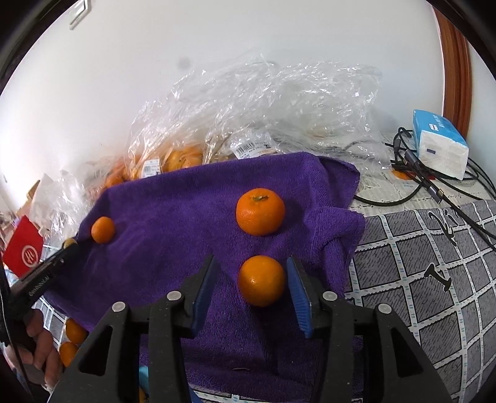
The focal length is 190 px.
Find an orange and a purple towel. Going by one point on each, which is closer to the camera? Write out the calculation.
Orange: pixel (262, 281), depth ~ 10.0 cm
Purple towel: pixel (173, 217), depth ~ 21.5 cm
Depths: 10.0 < 21.5
Closer: orange
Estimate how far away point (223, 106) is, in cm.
27.2
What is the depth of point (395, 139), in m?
0.232
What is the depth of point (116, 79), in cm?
26.2
